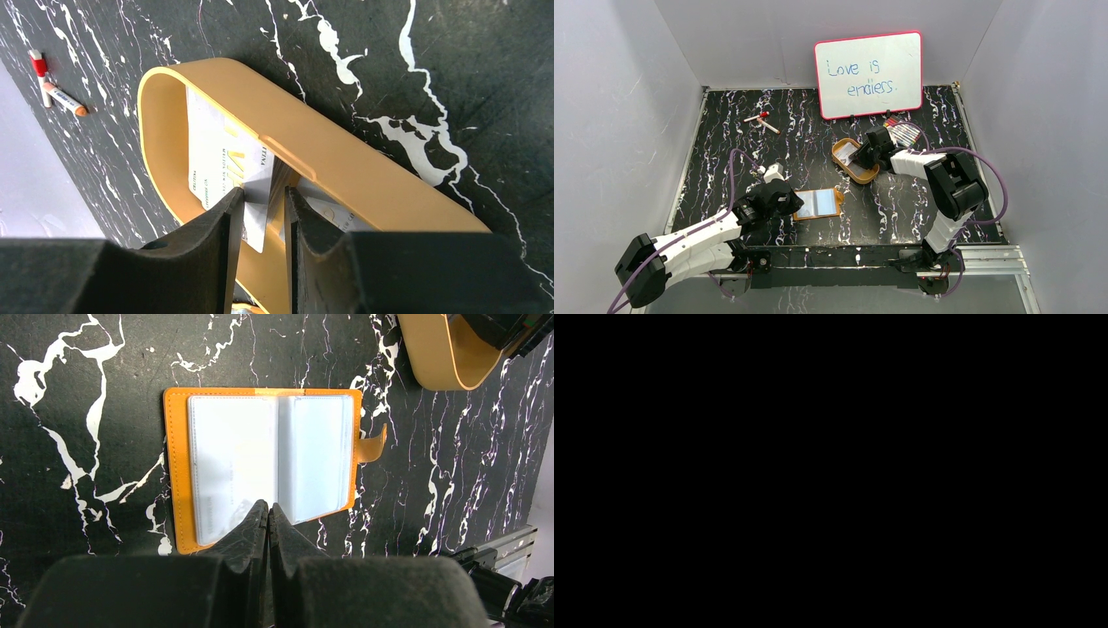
- How far should I advance the hand so its fingertips are level with the card holder @ (262, 451)?
[1] 10.3 cm
[2] 2.7 cm
[3] 1.4 cm
[4] 5.2 cm
- 4
- Verify: TCP axis passes within 3 cm of the card holder @ (262, 451).
[1] No
[2] Yes
- 2
